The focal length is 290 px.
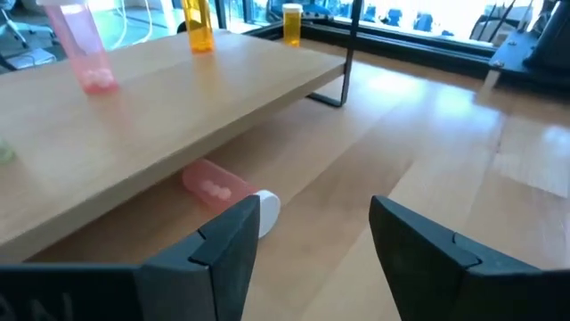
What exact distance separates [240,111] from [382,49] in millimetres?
362

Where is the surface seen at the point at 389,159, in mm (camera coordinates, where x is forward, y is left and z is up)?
(248, -88, 3)

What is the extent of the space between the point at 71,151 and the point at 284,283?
5.42 inches

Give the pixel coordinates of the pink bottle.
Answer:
(216, 185)

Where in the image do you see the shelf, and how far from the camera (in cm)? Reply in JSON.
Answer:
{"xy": [160, 116], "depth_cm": 18.9}

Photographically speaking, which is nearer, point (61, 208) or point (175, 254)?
point (175, 254)

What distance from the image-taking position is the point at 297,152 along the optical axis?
25.9 centimetres

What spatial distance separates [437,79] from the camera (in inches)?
15.64

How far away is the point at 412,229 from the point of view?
0.08 meters

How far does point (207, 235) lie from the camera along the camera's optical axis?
0.241ft

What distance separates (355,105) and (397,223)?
0.27 m

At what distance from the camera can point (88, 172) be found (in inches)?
5.66

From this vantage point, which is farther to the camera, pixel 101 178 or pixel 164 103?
pixel 164 103

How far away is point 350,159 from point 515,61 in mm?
286

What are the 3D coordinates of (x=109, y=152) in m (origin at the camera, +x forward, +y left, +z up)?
(0.157, 0.098, 0.006)

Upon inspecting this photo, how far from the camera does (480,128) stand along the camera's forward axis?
28.9 cm

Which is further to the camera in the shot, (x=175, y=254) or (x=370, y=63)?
(x=370, y=63)

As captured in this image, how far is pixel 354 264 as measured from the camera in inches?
6.45

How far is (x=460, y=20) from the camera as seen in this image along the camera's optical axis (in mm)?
1737
